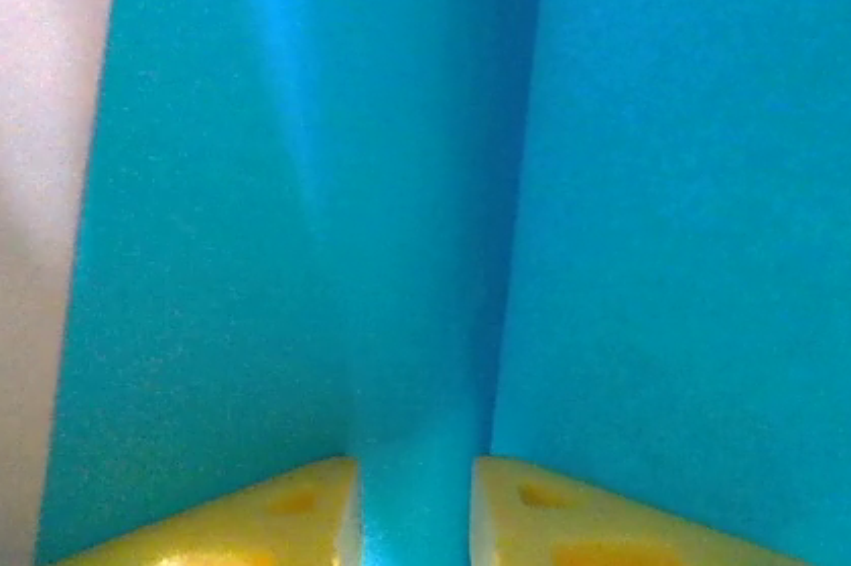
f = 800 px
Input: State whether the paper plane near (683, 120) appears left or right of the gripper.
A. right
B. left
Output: A.
